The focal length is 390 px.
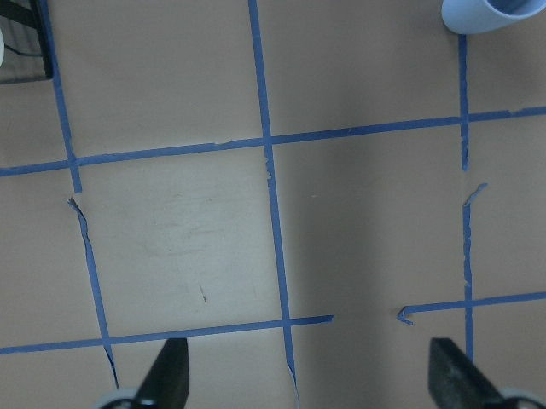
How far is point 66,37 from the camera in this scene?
0.46 m

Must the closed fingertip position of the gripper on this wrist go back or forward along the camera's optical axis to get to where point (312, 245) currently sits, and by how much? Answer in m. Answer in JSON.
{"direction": "forward", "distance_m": 0.346}

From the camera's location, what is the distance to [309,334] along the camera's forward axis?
52.7cm

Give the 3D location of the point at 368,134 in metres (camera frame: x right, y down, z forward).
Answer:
(0.112, -0.085, 0.483)

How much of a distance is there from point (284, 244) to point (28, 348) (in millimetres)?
373

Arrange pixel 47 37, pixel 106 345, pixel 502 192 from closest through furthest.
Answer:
1. pixel 47 37
2. pixel 502 192
3. pixel 106 345

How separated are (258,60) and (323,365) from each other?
1.328 ft

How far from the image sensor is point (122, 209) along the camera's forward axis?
0.50 meters

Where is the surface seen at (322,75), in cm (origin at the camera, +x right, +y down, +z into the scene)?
(5.4, -15.4, 47.1)

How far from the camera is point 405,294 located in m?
0.52

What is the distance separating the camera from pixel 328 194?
1.626 feet

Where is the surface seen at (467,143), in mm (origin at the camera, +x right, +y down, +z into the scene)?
(236, -74, 486)

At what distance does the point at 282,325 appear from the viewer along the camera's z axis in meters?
0.53

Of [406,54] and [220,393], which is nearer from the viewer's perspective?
[406,54]

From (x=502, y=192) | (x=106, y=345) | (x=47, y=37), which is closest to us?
(x=47, y=37)

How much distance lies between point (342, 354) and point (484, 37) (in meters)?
0.44

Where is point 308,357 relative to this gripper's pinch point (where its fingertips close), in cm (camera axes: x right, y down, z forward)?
(3.1, 14.9, 37.3)

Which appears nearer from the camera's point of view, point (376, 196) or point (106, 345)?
point (376, 196)

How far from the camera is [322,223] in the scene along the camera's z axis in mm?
502

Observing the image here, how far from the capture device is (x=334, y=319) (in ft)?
1.72

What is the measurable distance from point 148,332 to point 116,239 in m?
0.13

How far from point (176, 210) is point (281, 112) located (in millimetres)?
179

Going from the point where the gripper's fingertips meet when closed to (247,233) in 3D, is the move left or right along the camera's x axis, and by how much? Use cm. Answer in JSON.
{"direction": "left", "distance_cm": 4.9}

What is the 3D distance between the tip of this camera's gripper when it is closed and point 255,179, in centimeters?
34.5

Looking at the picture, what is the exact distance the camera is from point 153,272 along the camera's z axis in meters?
0.51

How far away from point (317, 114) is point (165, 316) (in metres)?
0.33
